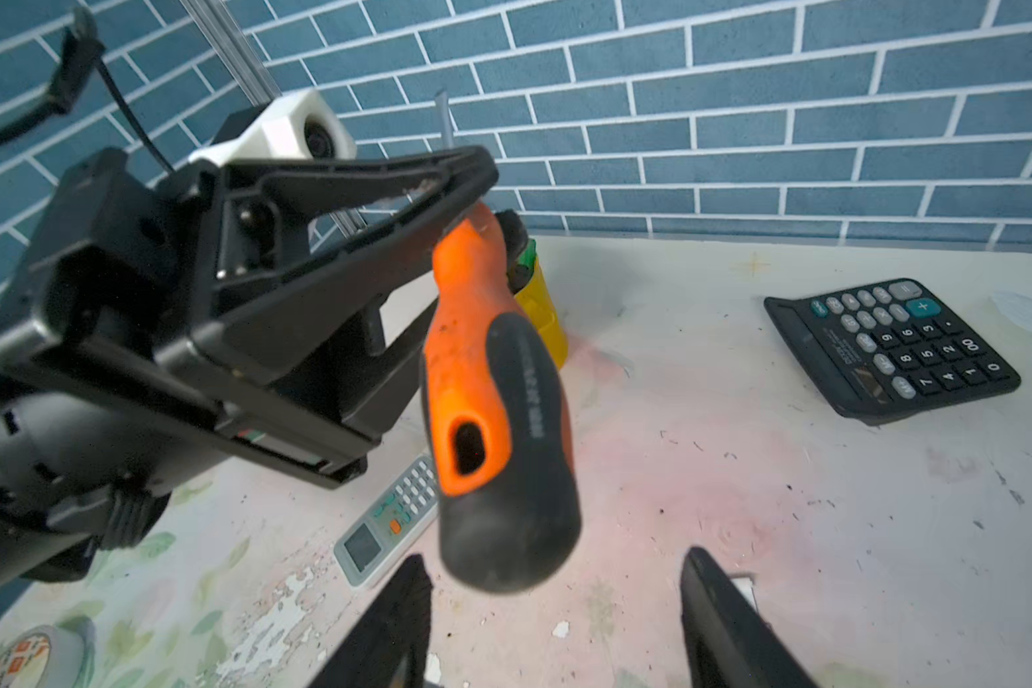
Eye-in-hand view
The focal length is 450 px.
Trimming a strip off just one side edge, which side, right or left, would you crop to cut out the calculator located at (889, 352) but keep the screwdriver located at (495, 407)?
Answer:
right
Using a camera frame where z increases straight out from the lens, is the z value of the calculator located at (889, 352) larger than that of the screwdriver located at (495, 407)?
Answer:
yes
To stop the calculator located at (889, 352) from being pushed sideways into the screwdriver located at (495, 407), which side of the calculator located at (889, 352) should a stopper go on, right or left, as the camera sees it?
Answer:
left
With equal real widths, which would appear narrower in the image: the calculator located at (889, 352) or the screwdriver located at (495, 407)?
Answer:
the calculator
